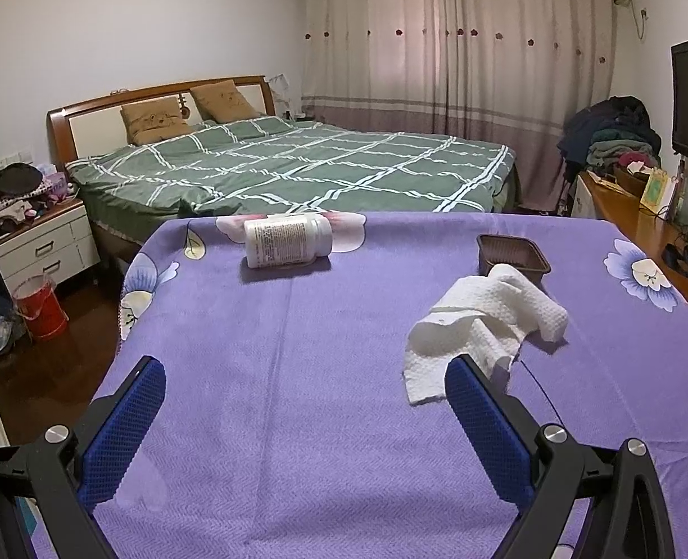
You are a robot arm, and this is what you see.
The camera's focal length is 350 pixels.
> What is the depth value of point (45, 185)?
1.249 metres.
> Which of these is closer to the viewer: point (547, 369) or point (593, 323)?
Point (547, 369).
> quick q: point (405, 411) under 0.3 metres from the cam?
Yes.
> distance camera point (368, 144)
1.866 metres.
